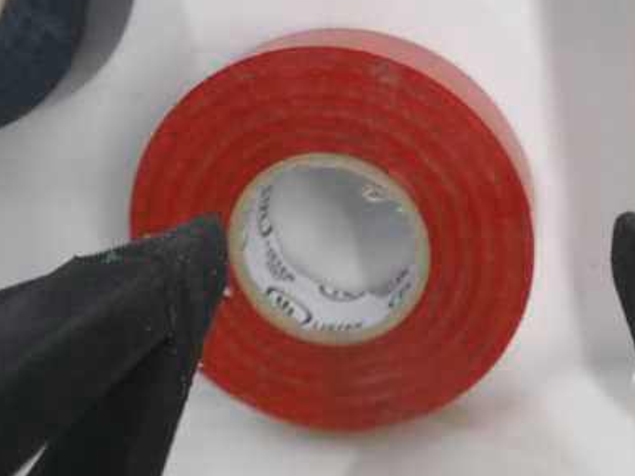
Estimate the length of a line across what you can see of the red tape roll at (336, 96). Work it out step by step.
Physical span ≈ 7.1 cm
Opposite edges: (256, 55), (439, 405)
Span in the image = sqrt((439 - 256)^2 + (405 - 55)^2) = 395 px
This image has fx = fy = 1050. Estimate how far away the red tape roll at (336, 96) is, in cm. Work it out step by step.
Depth = focal length * physical span / span in the image = 1050 * 7.1 / 395 = 18.9 cm
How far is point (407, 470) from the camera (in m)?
0.203
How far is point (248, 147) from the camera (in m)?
0.183
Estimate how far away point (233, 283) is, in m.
0.193
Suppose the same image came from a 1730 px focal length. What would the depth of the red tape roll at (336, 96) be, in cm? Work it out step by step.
Depth = focal length * physical span / span in the image = 1730 * 7.1 / 395 = 31.1 cm
